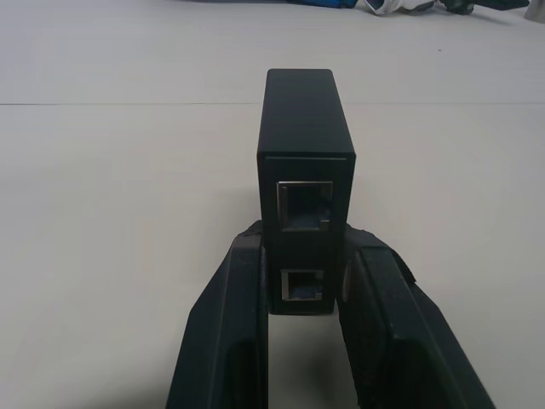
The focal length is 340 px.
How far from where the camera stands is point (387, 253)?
7.4 cm

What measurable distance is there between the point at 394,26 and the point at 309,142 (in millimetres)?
402

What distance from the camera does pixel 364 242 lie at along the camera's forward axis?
0.262 ft

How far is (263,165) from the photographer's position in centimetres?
7.5

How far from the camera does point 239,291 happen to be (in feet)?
0.215

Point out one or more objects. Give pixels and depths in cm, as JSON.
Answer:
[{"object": "small matte-black box", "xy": [305, 145], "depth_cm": 7.4}]

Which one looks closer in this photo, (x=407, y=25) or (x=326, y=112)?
(x=326, y=112)

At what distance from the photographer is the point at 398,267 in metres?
0.070

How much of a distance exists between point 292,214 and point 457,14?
0.551m

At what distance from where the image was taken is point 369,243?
0.260 ft

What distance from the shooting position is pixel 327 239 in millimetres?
82

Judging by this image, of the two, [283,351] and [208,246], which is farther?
[208,246]

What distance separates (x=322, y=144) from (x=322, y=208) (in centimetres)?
1.5

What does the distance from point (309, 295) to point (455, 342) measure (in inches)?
1.57

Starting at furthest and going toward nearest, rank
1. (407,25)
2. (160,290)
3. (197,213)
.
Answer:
(407,25) > (197,213) > (160,290)

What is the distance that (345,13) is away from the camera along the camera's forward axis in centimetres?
42.8

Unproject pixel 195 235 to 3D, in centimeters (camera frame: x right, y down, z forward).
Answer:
(-2.7, 1.1, 12.0)

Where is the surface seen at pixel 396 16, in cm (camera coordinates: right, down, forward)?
(16.3, -25.0, 43.8)
